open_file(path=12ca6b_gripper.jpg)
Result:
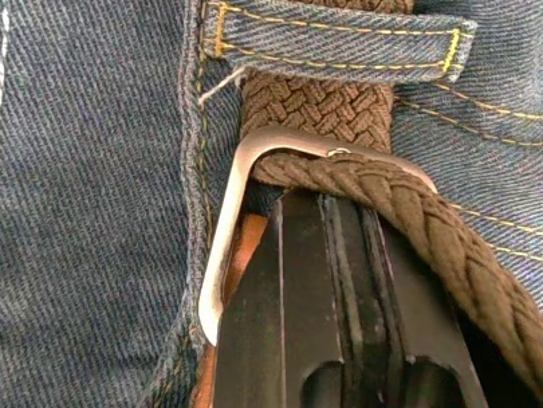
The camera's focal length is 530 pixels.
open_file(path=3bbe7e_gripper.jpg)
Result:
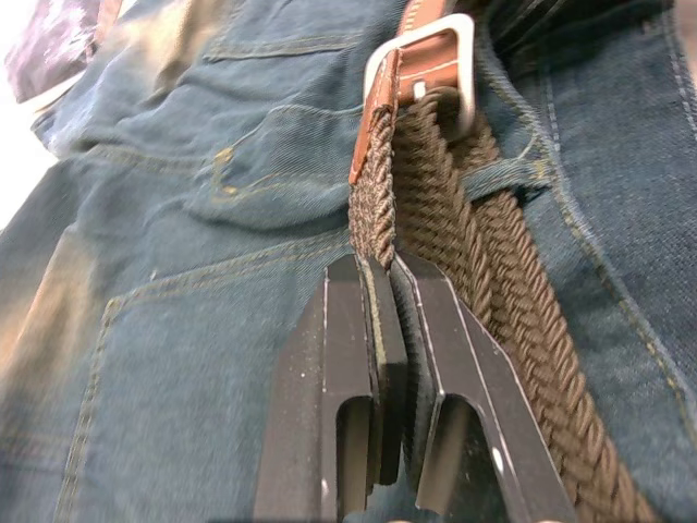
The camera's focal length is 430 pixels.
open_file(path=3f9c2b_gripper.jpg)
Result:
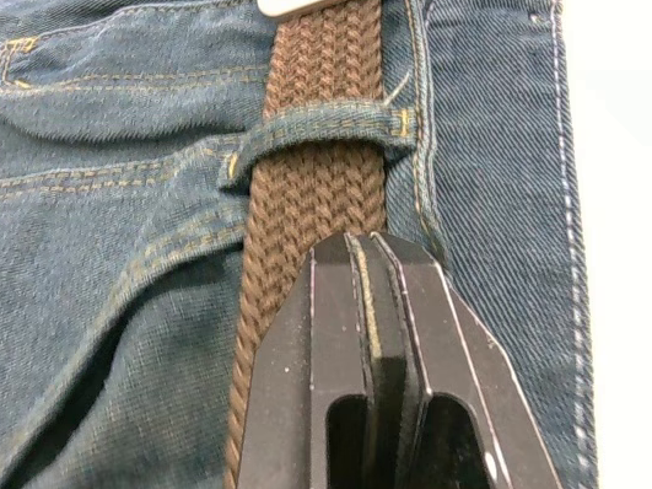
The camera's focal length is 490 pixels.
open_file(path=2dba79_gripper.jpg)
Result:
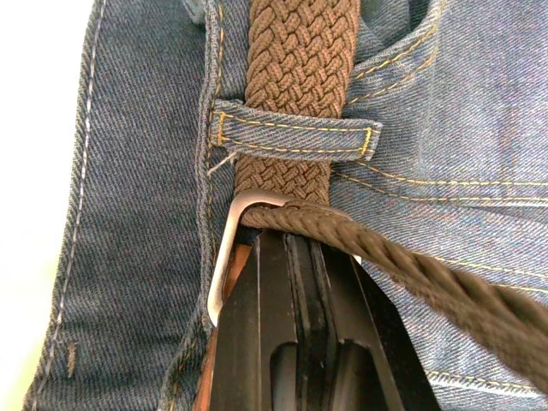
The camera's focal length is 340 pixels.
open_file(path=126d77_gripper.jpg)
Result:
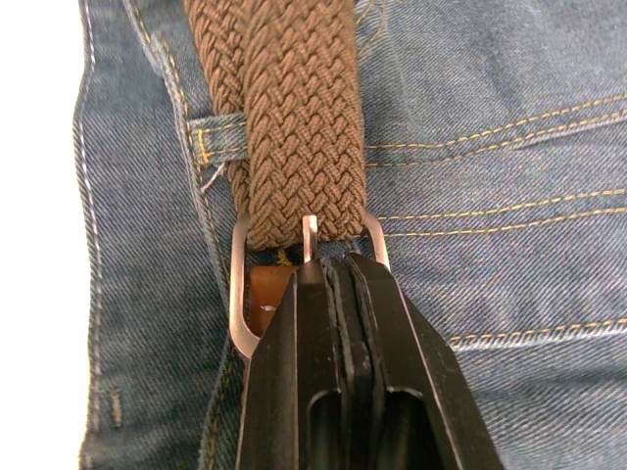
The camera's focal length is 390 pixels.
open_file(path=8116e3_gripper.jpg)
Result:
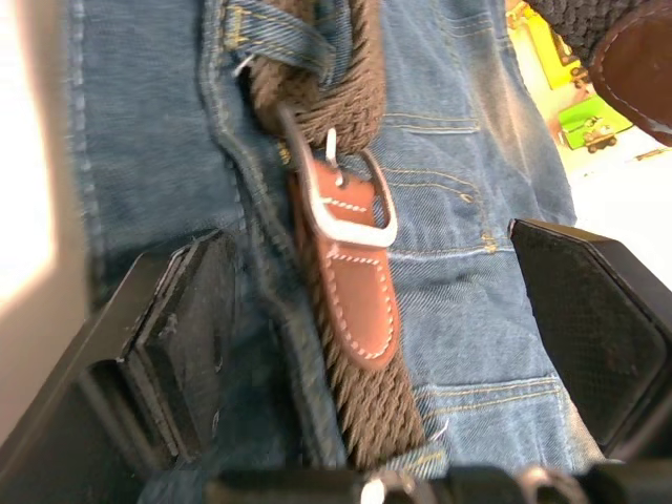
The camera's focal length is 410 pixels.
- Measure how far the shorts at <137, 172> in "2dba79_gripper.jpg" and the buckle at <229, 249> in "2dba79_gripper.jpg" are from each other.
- roughly 1.4 inches
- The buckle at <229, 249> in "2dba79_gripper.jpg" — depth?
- roughly 3.5 inches
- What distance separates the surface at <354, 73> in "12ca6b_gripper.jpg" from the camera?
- roughly 3.5 inches
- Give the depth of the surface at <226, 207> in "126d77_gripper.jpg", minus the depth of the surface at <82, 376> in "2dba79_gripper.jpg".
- 0.9 inches
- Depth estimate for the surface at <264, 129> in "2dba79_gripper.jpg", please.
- roughly 3.6 inches
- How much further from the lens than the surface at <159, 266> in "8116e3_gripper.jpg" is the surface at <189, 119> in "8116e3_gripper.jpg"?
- roughly 1.2 inches
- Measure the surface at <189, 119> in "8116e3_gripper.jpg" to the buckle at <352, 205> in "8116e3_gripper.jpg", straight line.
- roughly 1.8 inches
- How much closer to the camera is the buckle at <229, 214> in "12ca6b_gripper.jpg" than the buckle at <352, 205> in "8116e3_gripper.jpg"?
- 0.9 inches
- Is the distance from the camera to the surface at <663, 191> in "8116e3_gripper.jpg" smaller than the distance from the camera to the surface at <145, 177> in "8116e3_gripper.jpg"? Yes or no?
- no
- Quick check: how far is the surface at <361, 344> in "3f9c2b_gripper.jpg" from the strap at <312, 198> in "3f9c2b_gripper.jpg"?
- roughly 1.8 inches
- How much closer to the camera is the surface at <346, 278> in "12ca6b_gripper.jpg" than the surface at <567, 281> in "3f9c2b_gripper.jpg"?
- 1.2 inches
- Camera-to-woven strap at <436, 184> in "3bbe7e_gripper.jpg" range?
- roughly 4.8 inches
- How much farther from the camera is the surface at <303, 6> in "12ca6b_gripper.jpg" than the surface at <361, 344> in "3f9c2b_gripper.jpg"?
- 0.9 inches
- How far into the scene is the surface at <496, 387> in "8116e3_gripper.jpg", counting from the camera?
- roughly 7.5 inches
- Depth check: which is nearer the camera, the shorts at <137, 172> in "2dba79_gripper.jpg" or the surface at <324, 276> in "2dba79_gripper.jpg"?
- the surface at <324, 276> in "2dba79_gripper.jpg"
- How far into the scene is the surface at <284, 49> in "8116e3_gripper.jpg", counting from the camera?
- roughly 4.4 inches
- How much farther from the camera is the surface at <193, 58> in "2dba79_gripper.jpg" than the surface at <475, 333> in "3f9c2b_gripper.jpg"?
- 1.3 inches
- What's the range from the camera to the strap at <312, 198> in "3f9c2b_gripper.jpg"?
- roughly 3.9 inches
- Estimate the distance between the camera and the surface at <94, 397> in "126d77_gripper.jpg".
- roughly 3.9 inches
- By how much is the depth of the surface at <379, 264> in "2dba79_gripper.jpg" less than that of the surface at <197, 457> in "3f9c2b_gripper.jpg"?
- 0.8 inches
